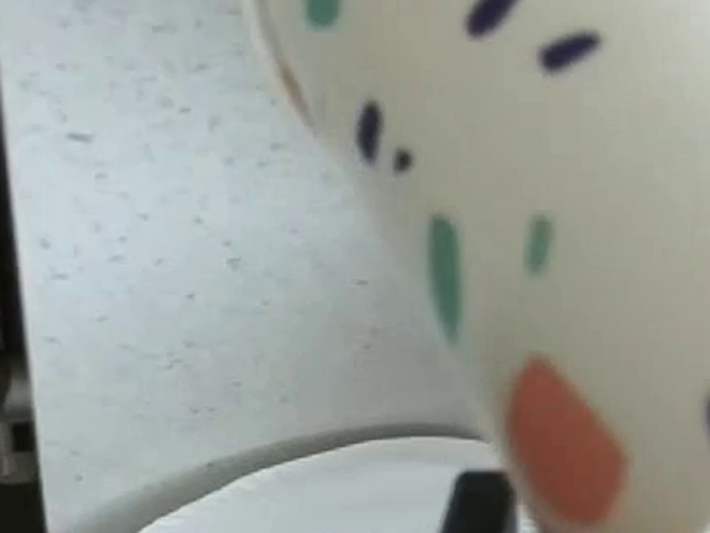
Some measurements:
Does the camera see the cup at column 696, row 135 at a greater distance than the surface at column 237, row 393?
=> No.
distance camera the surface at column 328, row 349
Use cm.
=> 46.5 centimeters.
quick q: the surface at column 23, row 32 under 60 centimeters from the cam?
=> Yes.
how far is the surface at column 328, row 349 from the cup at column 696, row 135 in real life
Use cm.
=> 35.3 centimeters.
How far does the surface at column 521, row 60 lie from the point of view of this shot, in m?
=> 0.134 meters.
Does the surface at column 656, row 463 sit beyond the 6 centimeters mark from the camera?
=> Yes.
